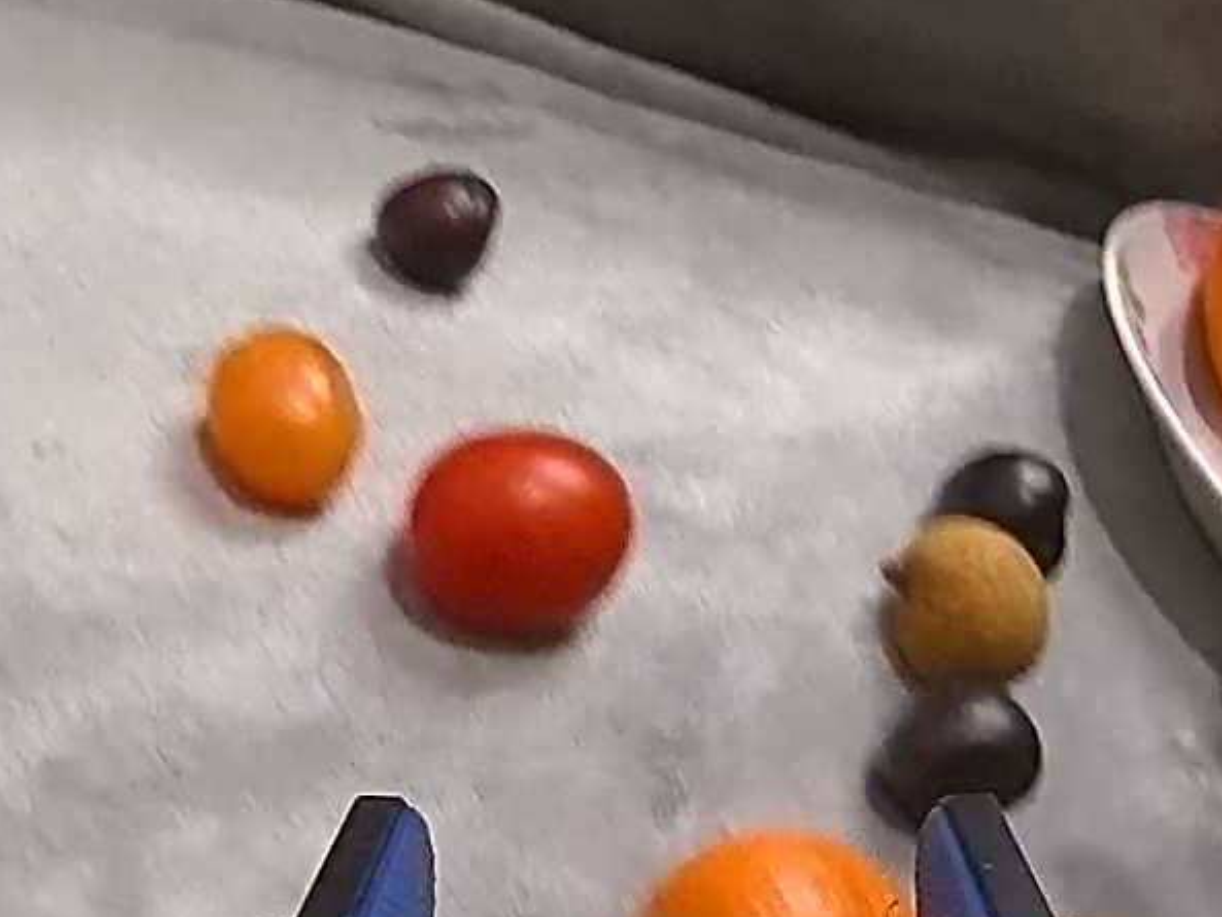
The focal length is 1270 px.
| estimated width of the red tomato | 0.032m. |
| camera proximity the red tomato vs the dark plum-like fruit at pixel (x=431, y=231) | The red tomato. |
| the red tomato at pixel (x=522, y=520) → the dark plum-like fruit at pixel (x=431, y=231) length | 0.076m. |
